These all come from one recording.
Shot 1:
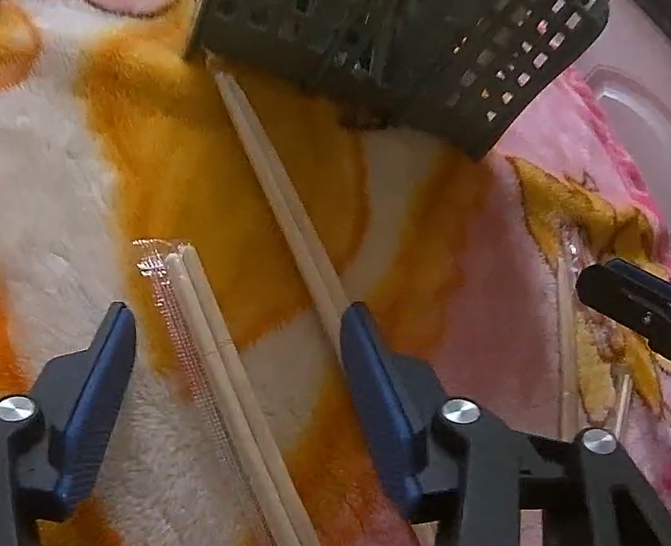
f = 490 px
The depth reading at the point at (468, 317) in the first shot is 199 millimetres.
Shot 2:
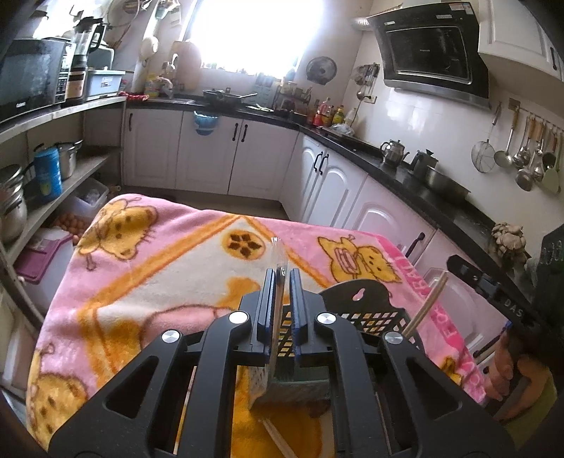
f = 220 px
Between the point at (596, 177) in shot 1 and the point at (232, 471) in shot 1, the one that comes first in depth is the point at (232, 471) in shot 1.
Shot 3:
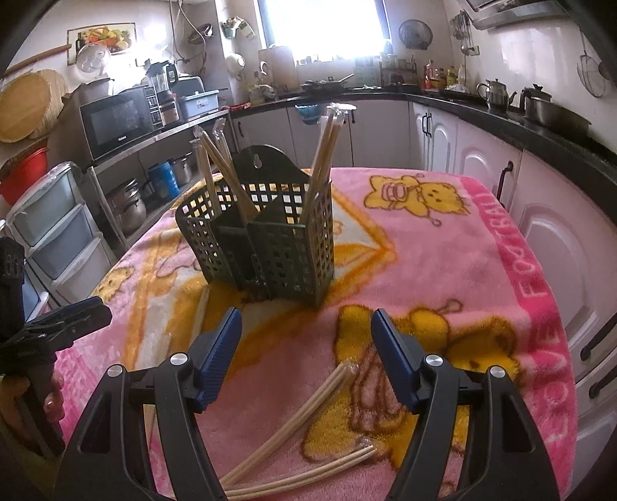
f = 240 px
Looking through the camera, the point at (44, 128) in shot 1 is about 134 millimetres away.
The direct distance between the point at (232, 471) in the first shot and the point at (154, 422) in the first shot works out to 24 millimetres.
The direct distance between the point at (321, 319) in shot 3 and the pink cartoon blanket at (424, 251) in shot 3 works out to 175 millimetres.
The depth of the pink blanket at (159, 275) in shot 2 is 303 millimetres.
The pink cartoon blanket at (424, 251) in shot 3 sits 300 millimetres from the camera.
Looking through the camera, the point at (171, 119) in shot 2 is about 1175 millimetres away.
